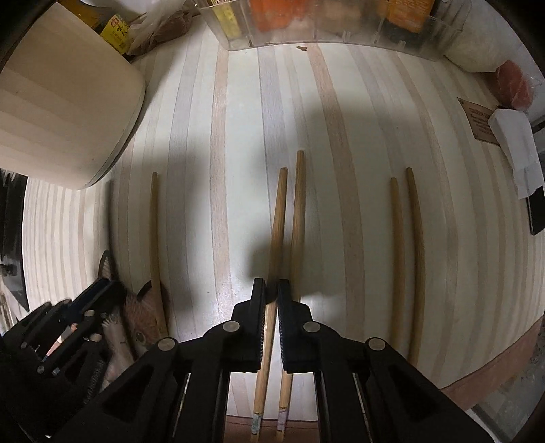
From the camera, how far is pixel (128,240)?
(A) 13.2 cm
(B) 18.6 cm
(A)
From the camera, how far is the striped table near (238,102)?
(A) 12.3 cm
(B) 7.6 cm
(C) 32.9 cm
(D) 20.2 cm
(A)
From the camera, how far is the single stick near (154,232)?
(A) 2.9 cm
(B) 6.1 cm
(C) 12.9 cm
(C)
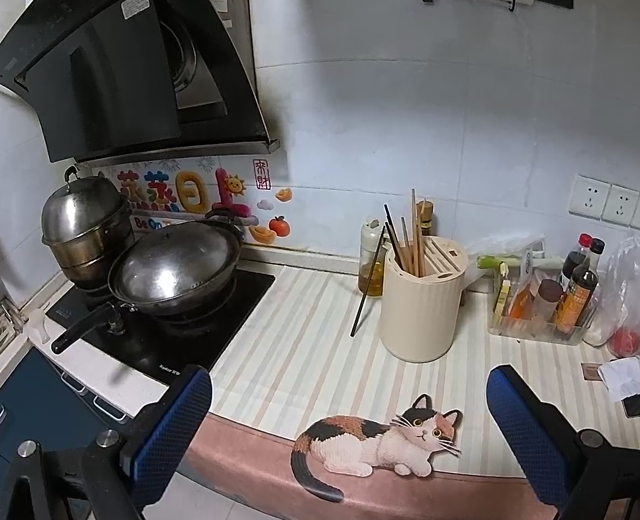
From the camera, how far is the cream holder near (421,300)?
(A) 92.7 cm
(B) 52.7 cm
(B)
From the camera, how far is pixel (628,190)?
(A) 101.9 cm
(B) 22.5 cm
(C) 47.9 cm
(C)
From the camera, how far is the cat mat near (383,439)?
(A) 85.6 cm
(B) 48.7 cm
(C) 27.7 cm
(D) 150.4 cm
(B)
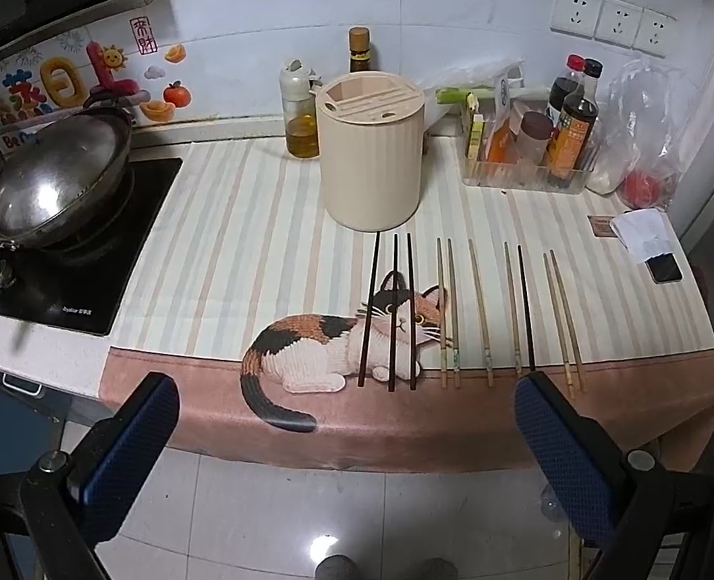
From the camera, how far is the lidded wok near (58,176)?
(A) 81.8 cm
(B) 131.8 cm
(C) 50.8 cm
(C)
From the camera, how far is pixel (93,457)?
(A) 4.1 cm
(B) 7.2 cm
(B)
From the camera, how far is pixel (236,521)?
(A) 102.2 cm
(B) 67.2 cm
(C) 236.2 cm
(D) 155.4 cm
(A)
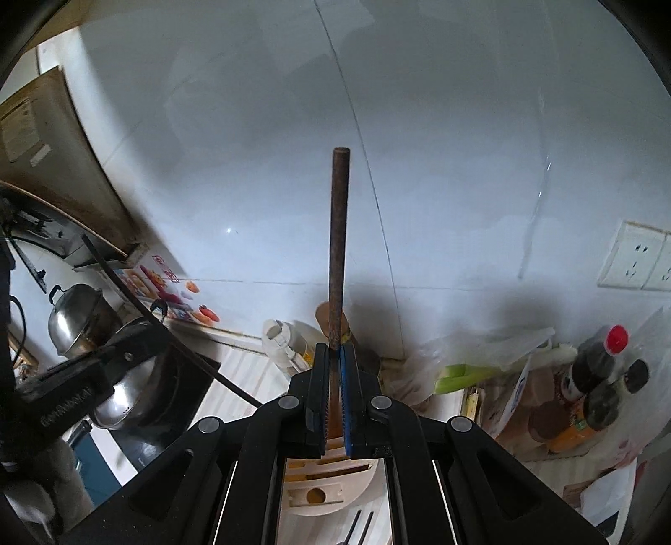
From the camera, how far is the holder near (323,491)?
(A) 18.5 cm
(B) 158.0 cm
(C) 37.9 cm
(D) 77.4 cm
(A)
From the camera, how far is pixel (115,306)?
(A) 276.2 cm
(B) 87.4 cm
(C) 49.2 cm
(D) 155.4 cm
(B)
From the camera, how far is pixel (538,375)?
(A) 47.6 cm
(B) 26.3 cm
(B)
